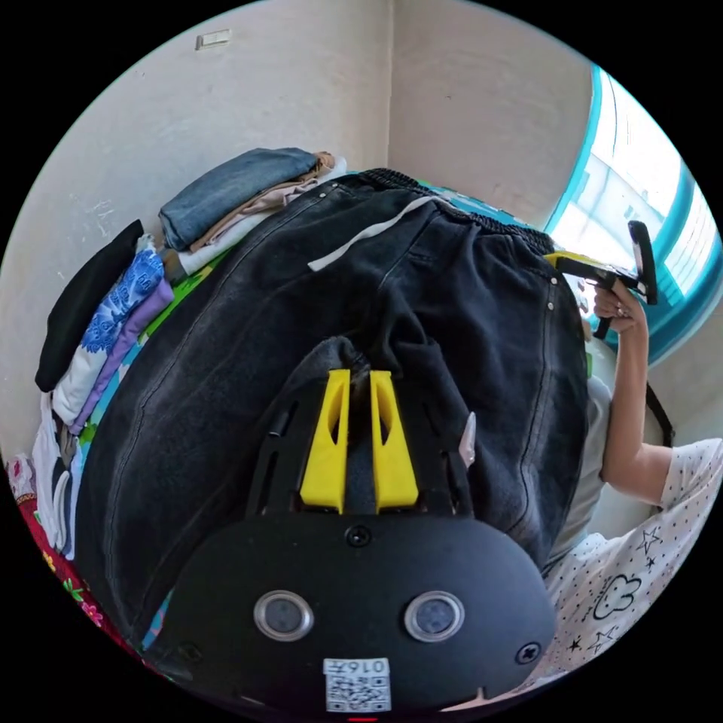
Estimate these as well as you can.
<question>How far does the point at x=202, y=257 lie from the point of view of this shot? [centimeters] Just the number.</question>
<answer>37.1</answer>
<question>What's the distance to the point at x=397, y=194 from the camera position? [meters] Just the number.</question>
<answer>0.341</answer>
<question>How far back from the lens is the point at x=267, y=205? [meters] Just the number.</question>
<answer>0.401</answer>
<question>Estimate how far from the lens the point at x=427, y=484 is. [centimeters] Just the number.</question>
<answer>6.4</answer>
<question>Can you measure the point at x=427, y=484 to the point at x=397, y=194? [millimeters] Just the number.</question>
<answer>482</answer>
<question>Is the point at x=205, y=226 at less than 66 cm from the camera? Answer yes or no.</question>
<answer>yes</answer>
